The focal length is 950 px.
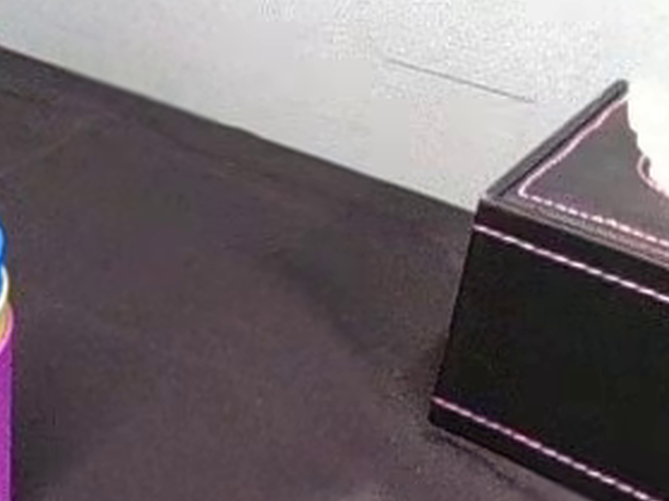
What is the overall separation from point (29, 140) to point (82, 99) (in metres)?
0.060

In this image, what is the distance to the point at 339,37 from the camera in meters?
0.802

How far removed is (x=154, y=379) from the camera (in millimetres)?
357

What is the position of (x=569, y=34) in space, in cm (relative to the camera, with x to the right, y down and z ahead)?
(16.0, -14.6, 70.0)

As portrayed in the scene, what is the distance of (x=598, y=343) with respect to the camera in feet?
0.997

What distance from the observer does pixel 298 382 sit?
36.5 cm

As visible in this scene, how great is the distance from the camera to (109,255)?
42.8cm

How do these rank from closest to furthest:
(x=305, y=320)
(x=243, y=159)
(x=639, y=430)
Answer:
(x=639, y=430) < (x=305, y=320) < (x=243, y=159)

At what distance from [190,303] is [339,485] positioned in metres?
0.119

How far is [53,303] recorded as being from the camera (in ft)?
1.291

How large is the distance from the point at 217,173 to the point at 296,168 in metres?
0.043

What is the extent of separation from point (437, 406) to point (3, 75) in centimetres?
37.8

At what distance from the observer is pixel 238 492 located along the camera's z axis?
0.313 meters

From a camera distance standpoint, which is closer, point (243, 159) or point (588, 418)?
point (588, 418)

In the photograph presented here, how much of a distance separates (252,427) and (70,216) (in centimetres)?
17.0

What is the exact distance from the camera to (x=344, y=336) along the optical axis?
0.394m

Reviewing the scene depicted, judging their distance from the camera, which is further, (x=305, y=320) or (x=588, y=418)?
(x=305, y=320)

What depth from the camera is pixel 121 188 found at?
0.480 metres

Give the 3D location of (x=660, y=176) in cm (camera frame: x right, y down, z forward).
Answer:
(10.3, -2.2, 32.0)

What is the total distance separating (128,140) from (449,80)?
0.318 meters

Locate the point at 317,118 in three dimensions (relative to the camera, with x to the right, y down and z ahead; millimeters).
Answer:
(-17, -112, 845)

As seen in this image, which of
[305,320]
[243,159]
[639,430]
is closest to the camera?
[639,430]
